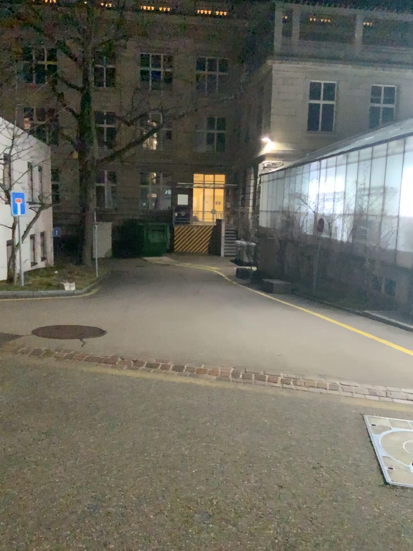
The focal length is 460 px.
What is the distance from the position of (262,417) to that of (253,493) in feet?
3.62

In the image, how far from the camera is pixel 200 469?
3.05m

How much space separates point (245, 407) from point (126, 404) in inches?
41.3

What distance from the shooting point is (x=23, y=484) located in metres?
2.76

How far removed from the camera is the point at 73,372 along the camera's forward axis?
15.3 ft

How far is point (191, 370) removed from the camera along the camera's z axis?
491 cm

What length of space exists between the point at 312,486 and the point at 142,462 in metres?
1.12

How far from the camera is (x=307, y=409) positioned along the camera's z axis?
412 cm

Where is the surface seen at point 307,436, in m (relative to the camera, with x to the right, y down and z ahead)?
(0.80, 1.31, 3.59)

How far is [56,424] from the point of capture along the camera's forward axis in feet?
11.6

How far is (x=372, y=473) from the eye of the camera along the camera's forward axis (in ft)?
10.2

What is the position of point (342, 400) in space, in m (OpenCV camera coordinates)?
(1.29, 1.24, 4.34)

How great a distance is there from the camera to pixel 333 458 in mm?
3279

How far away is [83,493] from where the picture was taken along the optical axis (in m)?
2.71

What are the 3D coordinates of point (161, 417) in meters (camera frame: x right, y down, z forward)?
(-0.37, 1.22, 3.79)
